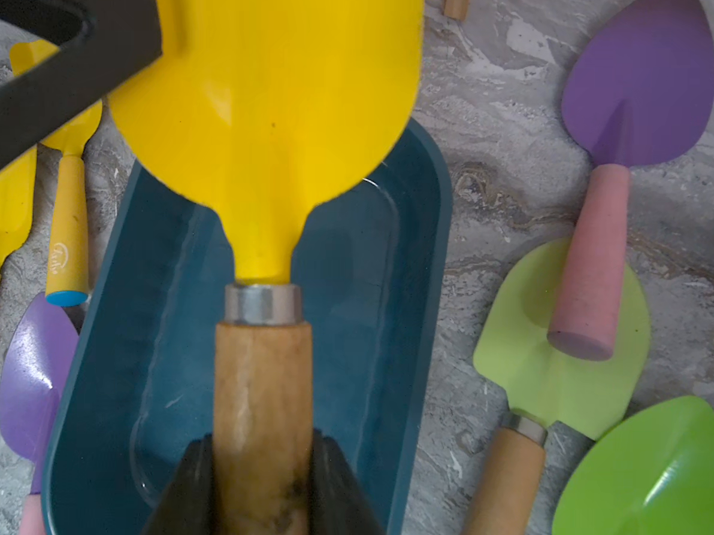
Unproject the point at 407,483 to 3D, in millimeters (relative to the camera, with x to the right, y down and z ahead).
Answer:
(18, 82, 183)

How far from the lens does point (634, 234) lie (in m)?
0.27

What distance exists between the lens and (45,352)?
23.2 centimetres

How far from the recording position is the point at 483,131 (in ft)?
0.90

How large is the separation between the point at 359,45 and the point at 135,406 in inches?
9.36

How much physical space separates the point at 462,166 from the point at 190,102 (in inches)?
8.57

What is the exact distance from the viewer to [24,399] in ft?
0.76

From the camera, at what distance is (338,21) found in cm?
8.4

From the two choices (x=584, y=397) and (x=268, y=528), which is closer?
(x=268, y=528)

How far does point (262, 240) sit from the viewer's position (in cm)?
8.4

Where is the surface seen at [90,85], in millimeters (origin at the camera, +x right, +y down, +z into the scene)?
(-52, -33, 67)

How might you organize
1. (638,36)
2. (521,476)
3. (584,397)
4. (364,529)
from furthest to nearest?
(638,36) → (584,397) → (521,476) → (364,529)

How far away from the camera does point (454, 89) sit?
279 mm

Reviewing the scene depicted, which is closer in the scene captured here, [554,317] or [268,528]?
[268,528]

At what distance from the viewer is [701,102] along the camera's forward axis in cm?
27.4

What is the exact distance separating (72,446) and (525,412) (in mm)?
235

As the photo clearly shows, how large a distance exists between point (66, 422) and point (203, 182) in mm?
172
